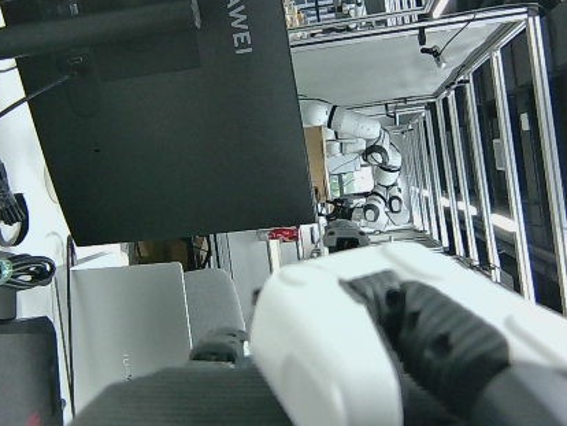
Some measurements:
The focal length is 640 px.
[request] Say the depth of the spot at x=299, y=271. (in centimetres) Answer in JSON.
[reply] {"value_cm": 11.0}
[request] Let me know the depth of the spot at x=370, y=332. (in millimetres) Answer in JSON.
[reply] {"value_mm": 92}
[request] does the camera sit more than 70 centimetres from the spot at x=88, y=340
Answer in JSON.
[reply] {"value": true}
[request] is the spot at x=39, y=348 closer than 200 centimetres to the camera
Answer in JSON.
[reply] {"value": true}
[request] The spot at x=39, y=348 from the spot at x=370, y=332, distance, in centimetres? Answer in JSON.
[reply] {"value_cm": 76.6}
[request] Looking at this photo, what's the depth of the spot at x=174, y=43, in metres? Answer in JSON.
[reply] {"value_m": 0.685}
